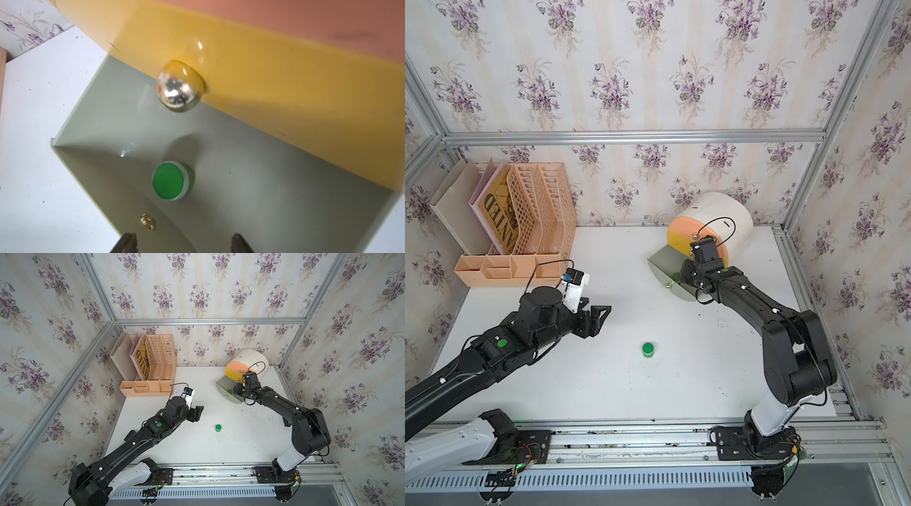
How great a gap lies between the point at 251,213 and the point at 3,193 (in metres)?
0.41

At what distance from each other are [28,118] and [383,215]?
1.531 ft

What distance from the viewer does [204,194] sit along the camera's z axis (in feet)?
0.69

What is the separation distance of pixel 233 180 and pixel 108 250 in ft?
0.59

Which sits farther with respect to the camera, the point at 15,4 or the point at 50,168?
the point at 15,4

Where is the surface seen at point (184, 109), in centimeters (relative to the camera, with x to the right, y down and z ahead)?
(-0.9, -0.8, 9.4)

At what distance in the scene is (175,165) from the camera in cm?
17.3

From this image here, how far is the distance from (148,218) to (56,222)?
189mm

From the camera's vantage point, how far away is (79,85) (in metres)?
0.30

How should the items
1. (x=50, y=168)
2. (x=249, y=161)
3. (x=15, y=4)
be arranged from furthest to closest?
(x=15, y=4) → (x=50, y=168) → (x=249, y=161)

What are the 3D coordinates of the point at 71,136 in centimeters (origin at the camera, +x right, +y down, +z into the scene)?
(-12.5, 0.9, 16.7)

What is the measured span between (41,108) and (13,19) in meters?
0.18

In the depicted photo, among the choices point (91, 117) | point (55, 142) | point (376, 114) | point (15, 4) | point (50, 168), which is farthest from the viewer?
point (15, 4)

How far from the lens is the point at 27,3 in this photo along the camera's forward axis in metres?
0.32

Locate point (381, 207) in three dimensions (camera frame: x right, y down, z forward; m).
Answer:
(0.085, 0.037, 0.103)

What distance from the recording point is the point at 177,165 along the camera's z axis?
175mm

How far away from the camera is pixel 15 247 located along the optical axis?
0.853ft

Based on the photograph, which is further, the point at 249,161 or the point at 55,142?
the point at 249,161

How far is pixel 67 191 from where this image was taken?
0.26 metres

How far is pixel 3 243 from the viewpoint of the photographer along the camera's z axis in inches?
10.55

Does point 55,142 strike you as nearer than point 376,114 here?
No

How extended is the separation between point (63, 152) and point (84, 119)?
0.04 m

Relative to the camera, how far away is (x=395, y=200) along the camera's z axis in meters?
0.10
